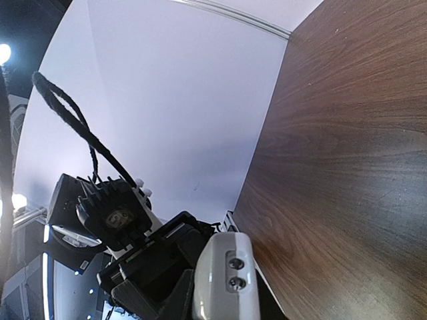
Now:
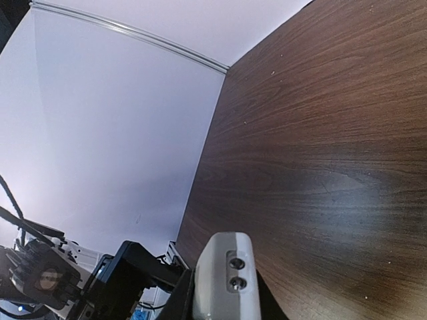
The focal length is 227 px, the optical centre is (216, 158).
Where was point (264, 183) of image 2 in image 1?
[329, 145]
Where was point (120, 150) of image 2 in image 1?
[180, 115]
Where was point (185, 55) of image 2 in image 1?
[244, 21]
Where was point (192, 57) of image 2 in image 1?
[252, 23]
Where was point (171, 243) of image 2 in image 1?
[228, 212]
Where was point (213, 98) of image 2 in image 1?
[277, 64]
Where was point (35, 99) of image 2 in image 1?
[93, 69]
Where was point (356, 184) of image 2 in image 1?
out of view
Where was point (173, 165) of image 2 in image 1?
[235, 132]
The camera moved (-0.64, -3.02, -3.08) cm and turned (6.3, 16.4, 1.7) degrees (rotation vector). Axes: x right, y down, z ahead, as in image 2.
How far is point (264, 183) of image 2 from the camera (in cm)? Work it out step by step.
In image 1: (329, 145)
Lens distortion: too large to triangulate
Depth ≈ 40.0 cm
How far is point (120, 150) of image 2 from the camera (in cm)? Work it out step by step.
In image 1: (180, 115)
Lens distortion: too large to triangulate
Depth ≈ 75.0 cm
